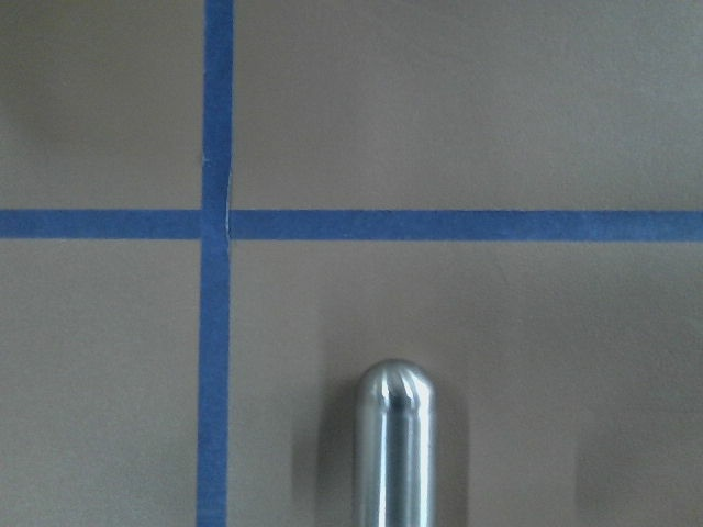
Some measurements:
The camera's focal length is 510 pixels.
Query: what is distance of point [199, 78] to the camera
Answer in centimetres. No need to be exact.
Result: approx. 17 cm
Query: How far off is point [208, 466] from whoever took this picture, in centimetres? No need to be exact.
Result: approx. 16 cm
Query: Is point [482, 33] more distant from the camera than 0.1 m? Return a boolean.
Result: true
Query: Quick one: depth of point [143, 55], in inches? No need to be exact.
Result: approx. 7 in
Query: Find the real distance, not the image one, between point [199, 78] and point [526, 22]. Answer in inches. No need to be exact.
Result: approx. 4 in
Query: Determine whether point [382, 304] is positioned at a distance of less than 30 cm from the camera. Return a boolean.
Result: true
